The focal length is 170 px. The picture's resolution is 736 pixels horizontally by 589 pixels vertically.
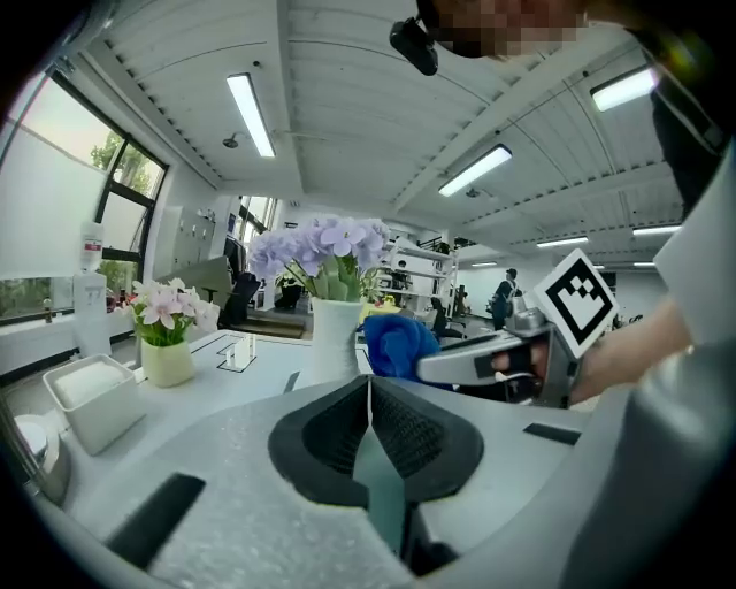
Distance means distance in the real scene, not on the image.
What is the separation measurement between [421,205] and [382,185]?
100.2 centimetres

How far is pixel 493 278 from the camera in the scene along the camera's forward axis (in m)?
4.713

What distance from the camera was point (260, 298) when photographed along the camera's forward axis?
10.902 ft

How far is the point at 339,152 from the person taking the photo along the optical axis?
2102 mm

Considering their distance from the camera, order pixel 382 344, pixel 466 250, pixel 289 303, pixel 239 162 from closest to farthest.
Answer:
pixel 382 344, pixel 239 162, pixel 289 303, pixel 466 250

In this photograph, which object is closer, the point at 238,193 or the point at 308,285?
the point at 308,285

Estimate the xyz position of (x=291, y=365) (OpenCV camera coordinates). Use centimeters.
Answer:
(-20.1, 19.1, 41.7)

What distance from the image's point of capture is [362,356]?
554mm

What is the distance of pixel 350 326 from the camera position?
0.610ft

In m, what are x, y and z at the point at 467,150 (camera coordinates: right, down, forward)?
(1.151, -1.658, 1.507)

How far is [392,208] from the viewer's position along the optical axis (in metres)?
3.481

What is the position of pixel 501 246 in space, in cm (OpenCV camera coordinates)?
(393.4, -136.3, 427.6)

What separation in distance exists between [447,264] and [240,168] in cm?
464.9

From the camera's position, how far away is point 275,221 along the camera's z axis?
5145 millimetres

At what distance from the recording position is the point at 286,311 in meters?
3.367

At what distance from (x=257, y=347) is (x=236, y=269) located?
3.902m

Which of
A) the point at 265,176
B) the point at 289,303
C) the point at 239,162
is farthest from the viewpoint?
the point at 289,303

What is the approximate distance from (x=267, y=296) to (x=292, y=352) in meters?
3.613

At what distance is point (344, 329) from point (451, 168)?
297.4cm

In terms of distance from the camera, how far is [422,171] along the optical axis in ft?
7.538

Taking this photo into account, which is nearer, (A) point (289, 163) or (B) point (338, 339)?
(B) point (338, 339)

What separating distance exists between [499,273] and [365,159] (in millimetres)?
4966

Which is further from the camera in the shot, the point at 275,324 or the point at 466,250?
the point at 466,250
